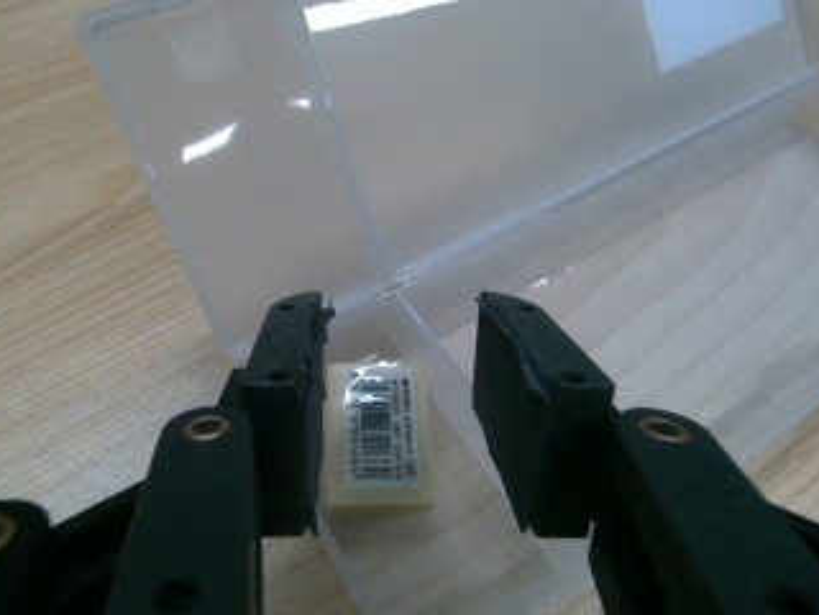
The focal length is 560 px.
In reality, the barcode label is 1.5 cm wide.
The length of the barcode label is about 2.7 cm.
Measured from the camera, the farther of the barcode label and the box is the box.
